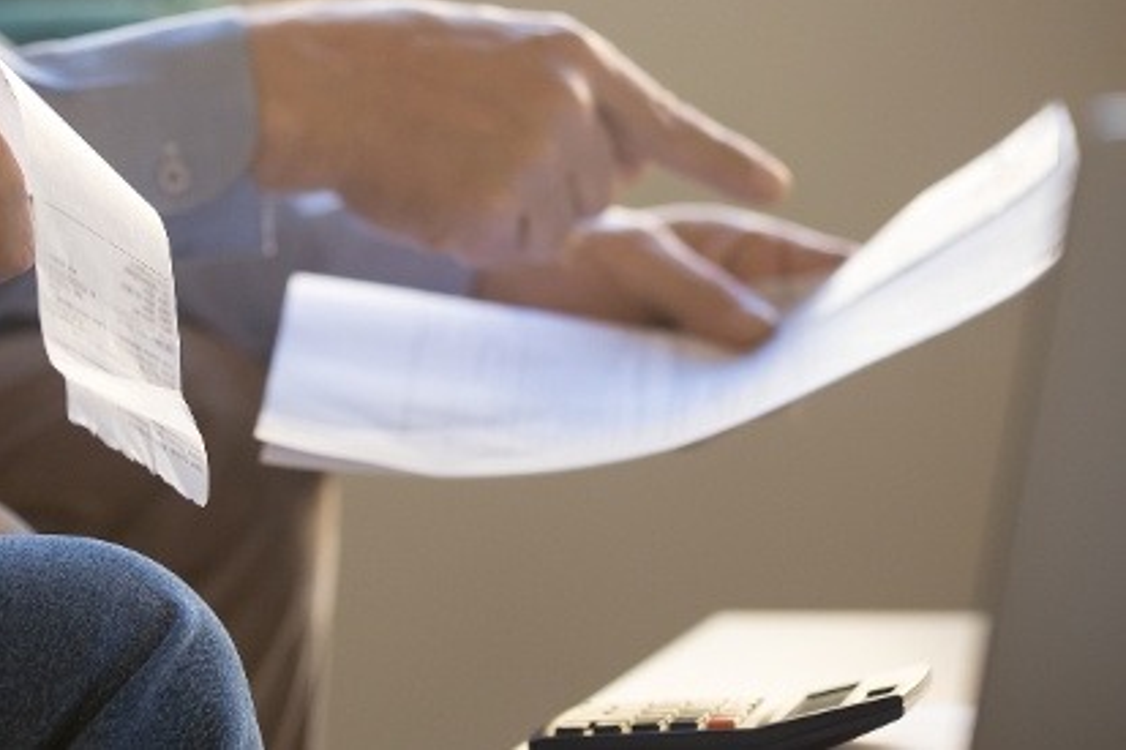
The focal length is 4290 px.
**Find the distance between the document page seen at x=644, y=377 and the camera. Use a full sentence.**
The distance from the camera to the document page seen at x=644, y=377 is 146.1 centimeters.

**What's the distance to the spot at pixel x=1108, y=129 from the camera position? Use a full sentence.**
Looking through the camera, the spot at pixel x=1108, y=129 is about 105.4 centimeters away.

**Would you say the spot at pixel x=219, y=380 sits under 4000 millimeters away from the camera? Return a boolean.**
true

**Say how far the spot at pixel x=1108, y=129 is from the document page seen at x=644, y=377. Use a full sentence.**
Between the spot at pixel x=1108, y=129 and the document page seen at x=644, y=377, the distance is 41.7 centimeters.

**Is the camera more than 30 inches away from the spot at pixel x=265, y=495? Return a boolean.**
true

